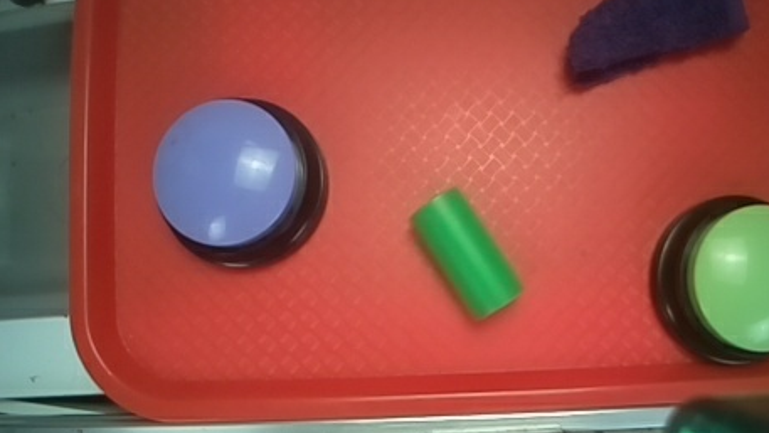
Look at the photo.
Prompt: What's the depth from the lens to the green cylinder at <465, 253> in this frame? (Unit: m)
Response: 0.273

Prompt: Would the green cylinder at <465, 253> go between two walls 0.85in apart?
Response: nope

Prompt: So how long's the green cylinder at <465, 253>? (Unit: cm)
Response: 6.5

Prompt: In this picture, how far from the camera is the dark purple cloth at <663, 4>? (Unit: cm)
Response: 28.0

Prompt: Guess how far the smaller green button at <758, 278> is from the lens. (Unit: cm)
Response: 25.6

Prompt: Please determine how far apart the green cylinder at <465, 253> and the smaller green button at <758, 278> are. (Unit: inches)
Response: 5.5

